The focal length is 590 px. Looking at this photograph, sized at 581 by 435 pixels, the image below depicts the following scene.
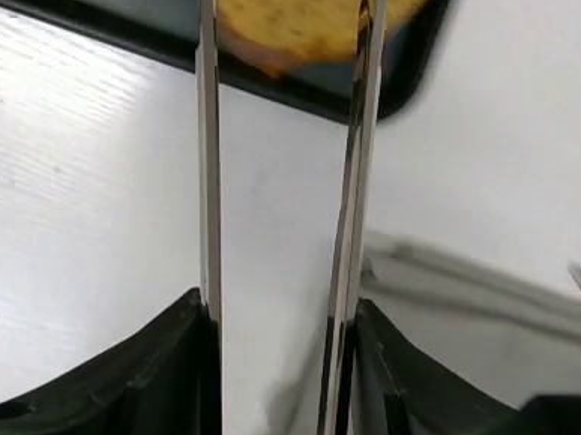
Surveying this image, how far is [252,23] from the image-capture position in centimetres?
29.8

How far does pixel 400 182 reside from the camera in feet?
1.19

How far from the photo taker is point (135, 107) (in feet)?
1.06

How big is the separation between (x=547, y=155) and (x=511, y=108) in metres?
0.04

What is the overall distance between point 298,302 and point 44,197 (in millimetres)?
158

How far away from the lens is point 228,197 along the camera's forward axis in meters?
0.34

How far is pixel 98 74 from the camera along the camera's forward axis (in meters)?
0.31

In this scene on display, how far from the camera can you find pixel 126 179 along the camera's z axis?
1.081ft

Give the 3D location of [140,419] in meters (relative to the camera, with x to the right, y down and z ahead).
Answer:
(-0.021, 0.029, 0.083)

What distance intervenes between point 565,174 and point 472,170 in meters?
0.07

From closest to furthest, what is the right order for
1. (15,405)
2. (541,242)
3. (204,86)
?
(15,405) < (204,86) < (541,242)

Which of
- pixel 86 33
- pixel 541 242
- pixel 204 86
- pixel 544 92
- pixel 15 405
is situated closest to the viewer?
pixel 15 405

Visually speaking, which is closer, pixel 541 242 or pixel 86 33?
pixel 86 33

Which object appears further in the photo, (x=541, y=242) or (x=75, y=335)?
(x=541, y=242)

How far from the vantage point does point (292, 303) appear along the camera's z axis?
1.198 ft

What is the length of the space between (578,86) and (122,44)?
27.5 centimetres

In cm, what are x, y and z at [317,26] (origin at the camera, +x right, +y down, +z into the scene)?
(1.4, -9.7, 30.3)

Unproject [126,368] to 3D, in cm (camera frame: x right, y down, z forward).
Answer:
(-2.6, 2.4, 9.5)

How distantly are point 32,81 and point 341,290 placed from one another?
21.1 centimetres

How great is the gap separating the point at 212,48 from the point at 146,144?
0.06 meters

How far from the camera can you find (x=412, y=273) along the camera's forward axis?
362mm

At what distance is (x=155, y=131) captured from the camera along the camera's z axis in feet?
1.07
